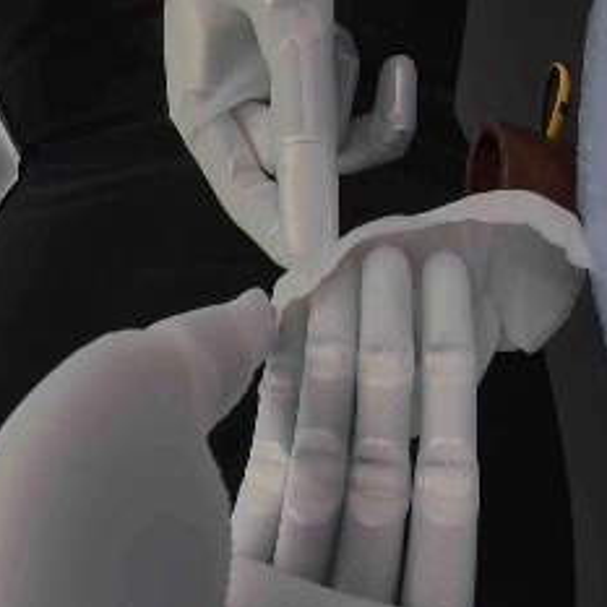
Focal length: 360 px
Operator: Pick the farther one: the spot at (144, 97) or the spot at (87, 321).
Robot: the spot at (144, 97)
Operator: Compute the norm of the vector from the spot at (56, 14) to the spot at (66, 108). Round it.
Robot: about 30 cm
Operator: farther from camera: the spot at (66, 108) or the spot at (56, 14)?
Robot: the spot at (66, 108)
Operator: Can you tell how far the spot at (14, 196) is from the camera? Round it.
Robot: about 105 cm
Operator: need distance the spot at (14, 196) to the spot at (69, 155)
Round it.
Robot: about 26 cm
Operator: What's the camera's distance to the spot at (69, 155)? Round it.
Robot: about 111 cm
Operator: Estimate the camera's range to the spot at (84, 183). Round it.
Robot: about 101 cm
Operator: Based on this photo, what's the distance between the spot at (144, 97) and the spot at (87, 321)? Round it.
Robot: about 66 cm
